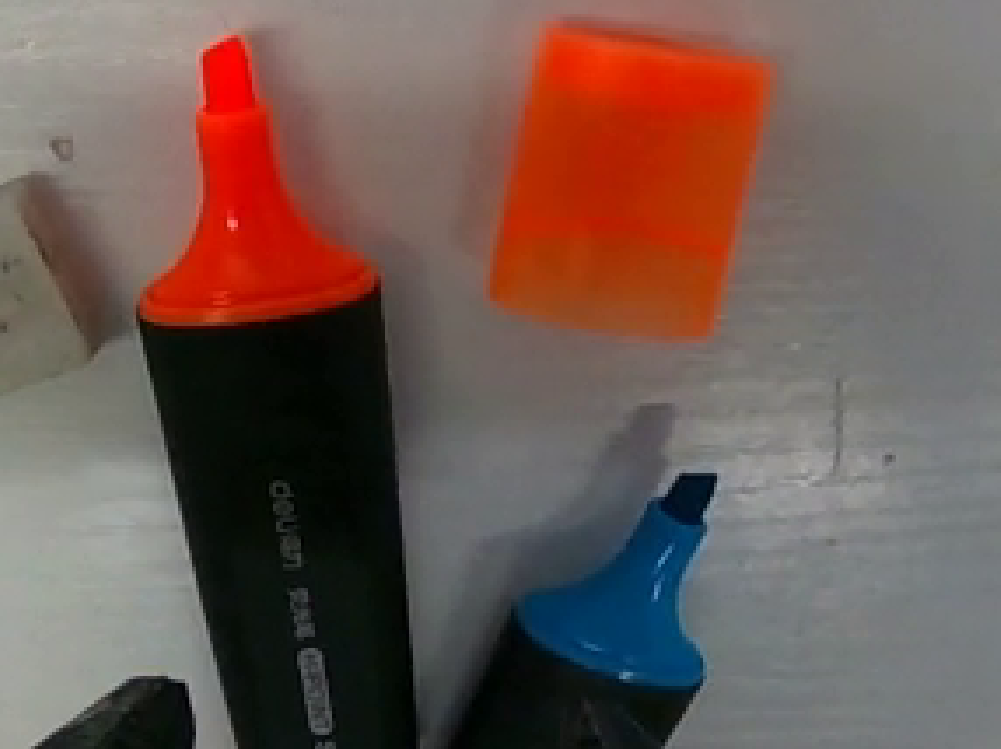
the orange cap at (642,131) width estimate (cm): 2.5
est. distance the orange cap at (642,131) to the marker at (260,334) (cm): 4.6
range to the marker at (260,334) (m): 0.150
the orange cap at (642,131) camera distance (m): 0.147
